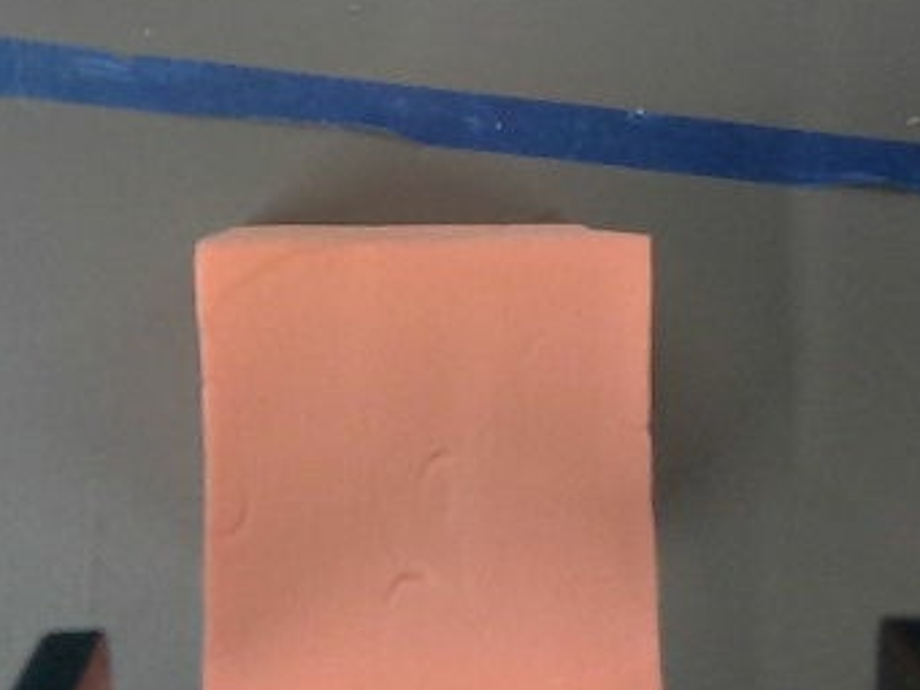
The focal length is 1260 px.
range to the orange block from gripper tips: 3.5cm
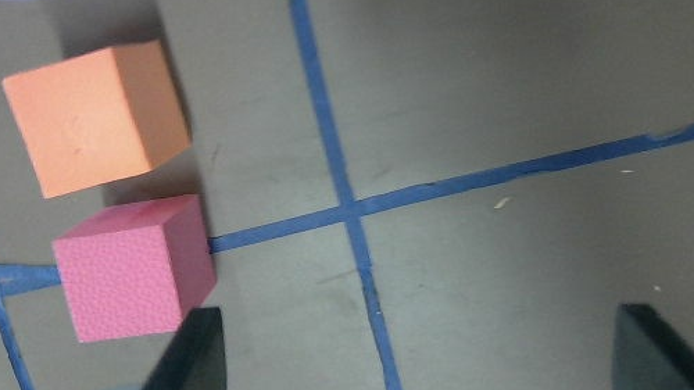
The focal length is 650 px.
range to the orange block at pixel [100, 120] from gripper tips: 21.9cm
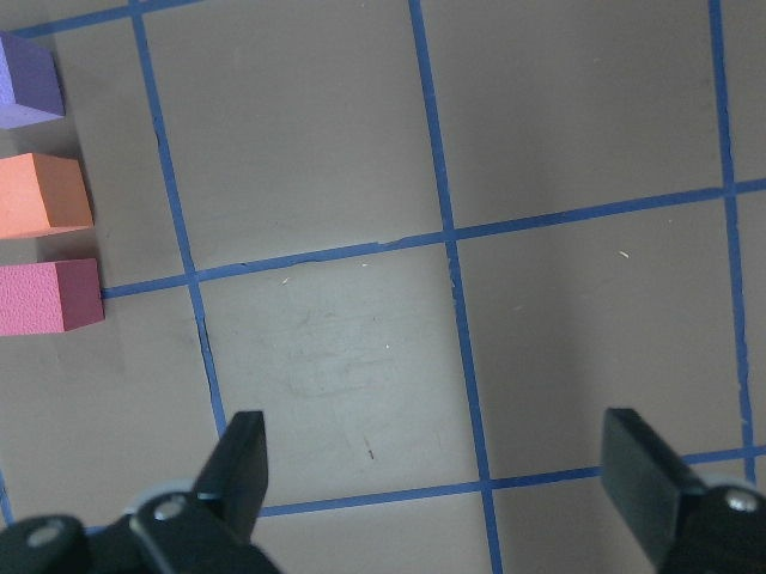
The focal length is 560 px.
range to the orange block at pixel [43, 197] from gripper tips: 43.2cm
